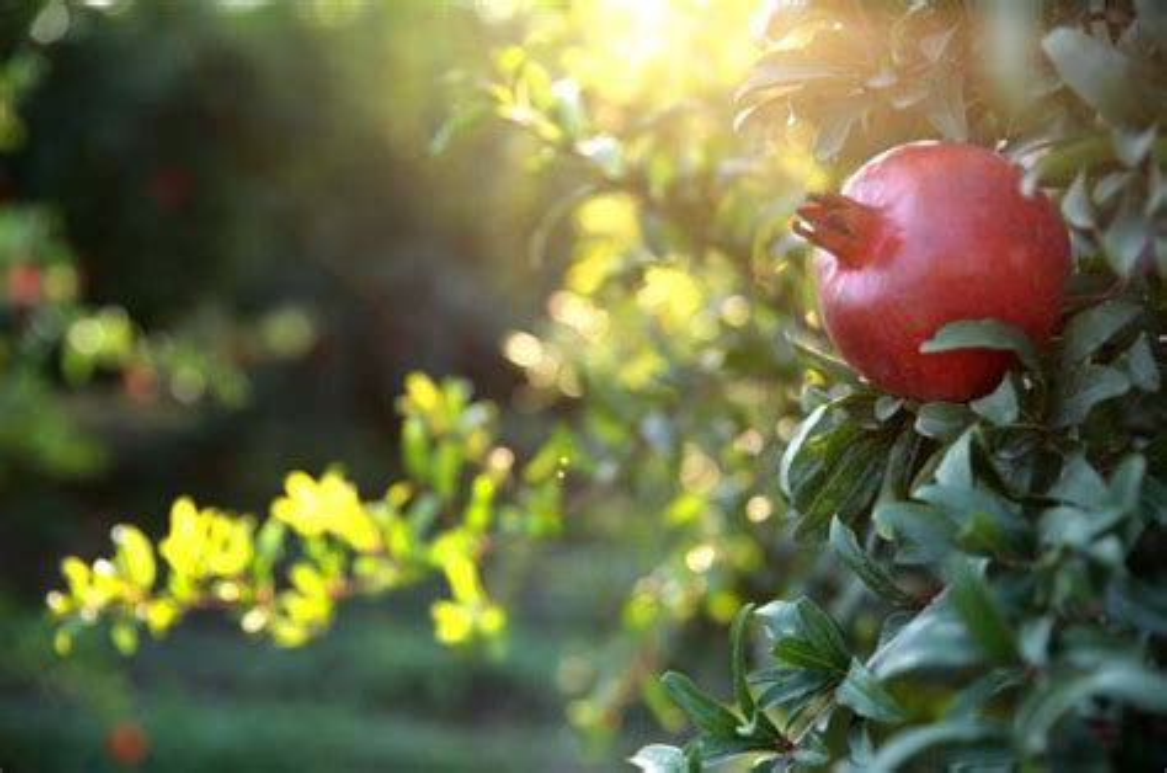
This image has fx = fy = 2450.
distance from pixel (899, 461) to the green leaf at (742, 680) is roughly one hundred two millimetres
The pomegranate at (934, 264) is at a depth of eight hundred sixty-two millimetres.
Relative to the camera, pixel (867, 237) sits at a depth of eight hundred seventy-eight millimetres.
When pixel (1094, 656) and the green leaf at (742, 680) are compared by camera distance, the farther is the green leaf at (742, 680).
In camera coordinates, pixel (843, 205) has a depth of eight hundred eighty-one millimetres.
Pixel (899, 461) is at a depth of nine hundred twenty-one millimetres.
